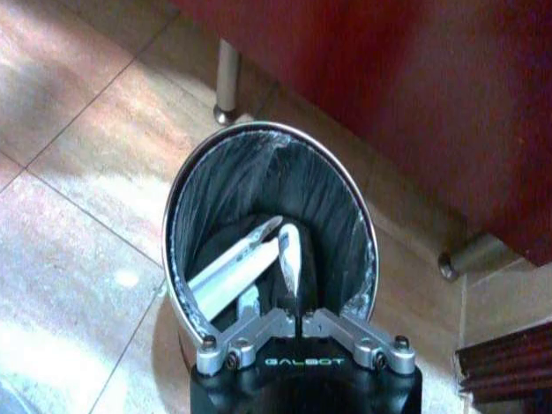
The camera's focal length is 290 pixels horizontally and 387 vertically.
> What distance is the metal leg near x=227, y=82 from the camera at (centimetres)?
59.6
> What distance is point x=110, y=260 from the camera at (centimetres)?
49.2
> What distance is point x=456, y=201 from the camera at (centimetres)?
47.2
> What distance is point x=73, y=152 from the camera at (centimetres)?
55.0
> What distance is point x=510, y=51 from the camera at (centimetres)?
32.2
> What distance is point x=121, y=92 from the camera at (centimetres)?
62.8
